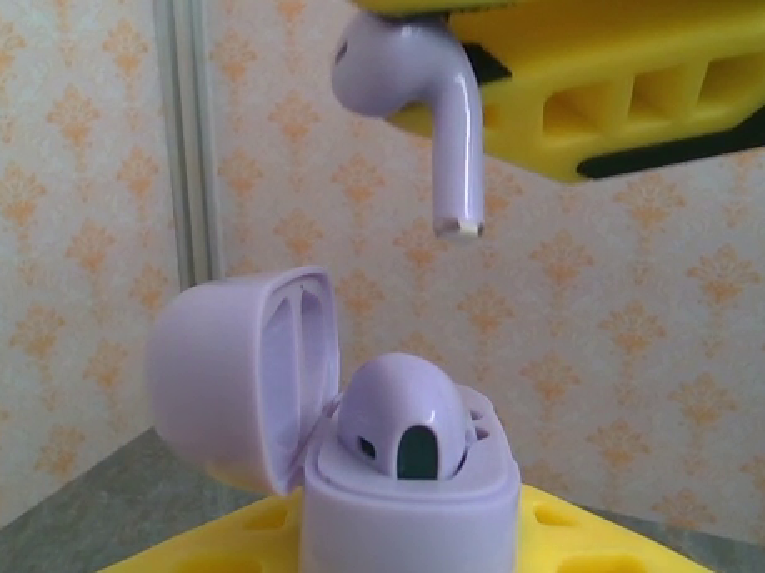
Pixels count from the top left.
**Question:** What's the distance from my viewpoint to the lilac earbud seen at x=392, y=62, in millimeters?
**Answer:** 76

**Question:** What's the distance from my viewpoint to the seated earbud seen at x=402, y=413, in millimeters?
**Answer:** 57

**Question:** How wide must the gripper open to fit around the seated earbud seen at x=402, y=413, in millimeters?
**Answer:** 12

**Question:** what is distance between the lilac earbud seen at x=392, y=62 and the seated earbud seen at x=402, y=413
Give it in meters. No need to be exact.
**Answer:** 0.04

